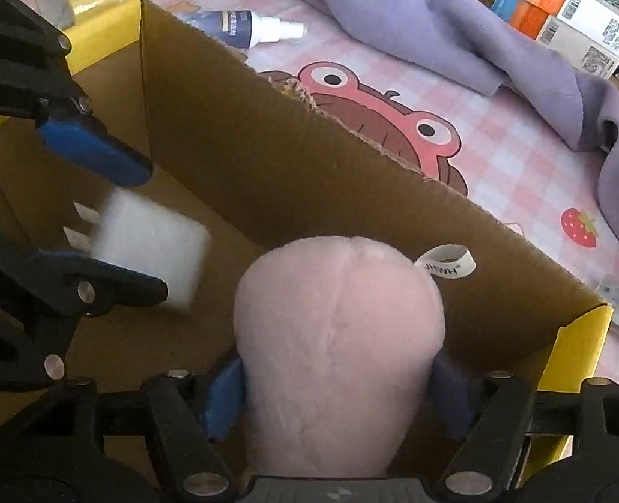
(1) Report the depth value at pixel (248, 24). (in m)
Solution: 0.329 meters
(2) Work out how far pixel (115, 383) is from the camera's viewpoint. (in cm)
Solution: 20.2 centimeters
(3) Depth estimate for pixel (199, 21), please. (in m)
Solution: 0.318 meters
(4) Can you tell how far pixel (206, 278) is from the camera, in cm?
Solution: 23.6 centimeters
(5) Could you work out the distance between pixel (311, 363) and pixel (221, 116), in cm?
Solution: 12.6 centimeters
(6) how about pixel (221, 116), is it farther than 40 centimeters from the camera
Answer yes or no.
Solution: no
